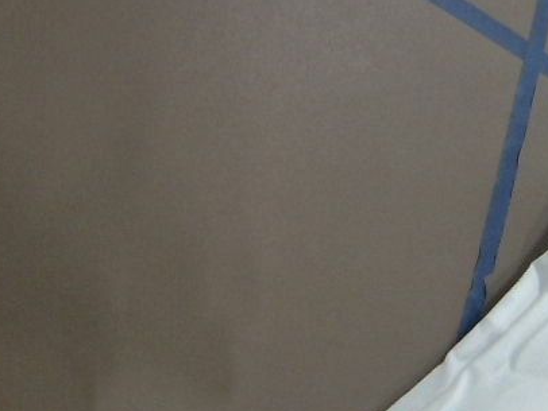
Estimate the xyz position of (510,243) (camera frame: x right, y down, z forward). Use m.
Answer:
(0.096, 0.015, 0.261)

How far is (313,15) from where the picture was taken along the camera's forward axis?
227mm

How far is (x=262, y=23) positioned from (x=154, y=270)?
0.09 m

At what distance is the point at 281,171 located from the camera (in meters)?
0.22

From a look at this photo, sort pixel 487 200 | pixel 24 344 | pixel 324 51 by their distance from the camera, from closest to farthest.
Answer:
pixel 24 344
pixel 324 51
pixel 487 200

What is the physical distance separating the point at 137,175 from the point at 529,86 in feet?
0.58

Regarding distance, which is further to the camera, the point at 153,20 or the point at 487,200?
the point at 487,200

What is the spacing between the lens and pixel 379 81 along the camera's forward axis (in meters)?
0.24

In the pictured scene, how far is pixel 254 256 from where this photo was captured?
20.9 centimetres

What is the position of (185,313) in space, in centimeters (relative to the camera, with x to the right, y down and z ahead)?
(-2.8, 3.4, 19.7)

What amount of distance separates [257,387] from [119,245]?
65 mm

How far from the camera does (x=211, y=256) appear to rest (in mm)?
202

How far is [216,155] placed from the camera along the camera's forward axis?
0.21 m

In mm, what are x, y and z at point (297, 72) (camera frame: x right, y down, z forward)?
(8, -47, 222)

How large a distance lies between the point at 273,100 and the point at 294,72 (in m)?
0.01

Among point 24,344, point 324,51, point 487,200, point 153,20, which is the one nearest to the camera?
point 24,344

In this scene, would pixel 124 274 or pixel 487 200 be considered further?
pixel 487 200

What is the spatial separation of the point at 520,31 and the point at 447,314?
12.7cm

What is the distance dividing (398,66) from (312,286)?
0.09 meters

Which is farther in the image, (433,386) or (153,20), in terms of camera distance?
(433,386)

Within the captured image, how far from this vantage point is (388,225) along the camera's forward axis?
0.770ft

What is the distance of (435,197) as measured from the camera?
0.807 ft

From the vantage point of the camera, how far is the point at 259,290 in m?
0.21
